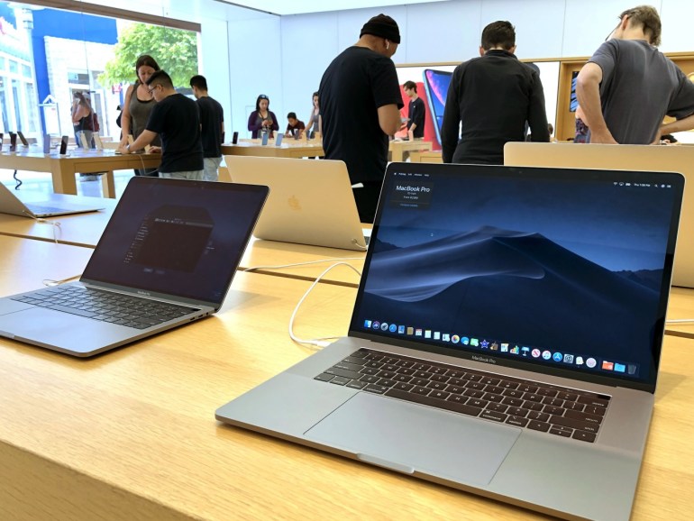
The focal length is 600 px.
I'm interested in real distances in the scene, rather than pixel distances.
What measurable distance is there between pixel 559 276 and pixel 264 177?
899mm

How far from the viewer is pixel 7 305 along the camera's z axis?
3.25 feet

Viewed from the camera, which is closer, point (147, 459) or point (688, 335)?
point (147, 459)

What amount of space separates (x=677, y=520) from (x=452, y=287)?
0.38 metres

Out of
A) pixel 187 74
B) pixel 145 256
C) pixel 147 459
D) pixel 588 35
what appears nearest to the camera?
pixel 147 459

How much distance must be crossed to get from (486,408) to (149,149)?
14.7 ft

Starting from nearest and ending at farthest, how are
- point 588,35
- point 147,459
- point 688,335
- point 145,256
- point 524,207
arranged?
point 147,459 → point 524,207 → point 688,335 → point 145,256 → point 588,35

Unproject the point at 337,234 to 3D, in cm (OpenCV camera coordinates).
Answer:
(-2, -6, 147)

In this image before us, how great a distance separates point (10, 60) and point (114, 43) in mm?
1491

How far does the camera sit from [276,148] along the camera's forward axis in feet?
16.3

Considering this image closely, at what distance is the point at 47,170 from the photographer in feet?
13.1

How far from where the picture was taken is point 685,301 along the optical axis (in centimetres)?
107

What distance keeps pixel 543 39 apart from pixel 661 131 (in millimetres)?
6944

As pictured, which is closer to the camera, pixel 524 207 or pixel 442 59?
pixel 524 207

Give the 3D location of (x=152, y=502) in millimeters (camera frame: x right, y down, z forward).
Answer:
(-164, 205, 506)

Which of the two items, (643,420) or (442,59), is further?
(442,59)

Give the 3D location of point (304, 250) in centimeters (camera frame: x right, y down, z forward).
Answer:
(-11, -3, 151)

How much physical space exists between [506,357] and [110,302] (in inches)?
25.8

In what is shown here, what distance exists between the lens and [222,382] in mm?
736

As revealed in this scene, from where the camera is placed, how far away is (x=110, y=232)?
114 centimetres

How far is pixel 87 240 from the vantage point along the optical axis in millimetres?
1562

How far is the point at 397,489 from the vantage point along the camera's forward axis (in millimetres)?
514

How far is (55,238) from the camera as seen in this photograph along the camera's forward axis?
156 cm
